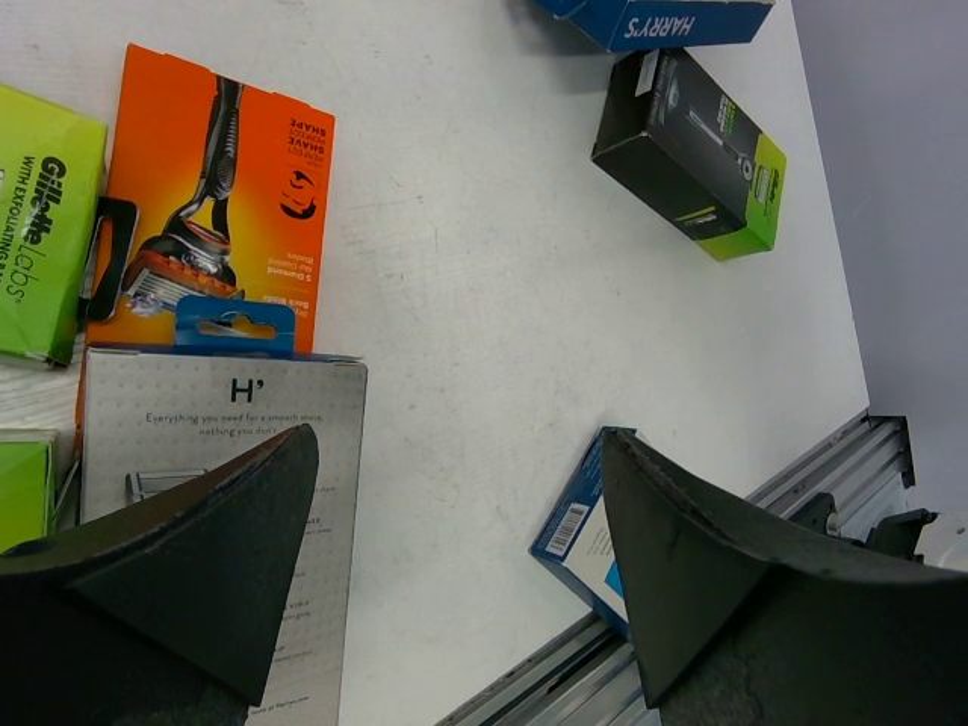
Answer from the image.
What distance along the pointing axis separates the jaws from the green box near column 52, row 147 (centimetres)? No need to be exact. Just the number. 12
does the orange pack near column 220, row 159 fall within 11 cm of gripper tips Nope.
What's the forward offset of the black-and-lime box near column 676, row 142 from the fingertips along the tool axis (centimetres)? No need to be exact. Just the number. 33
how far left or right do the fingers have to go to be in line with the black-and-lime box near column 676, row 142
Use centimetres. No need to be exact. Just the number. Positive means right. 15
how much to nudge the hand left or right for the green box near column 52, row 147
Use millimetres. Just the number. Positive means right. -160
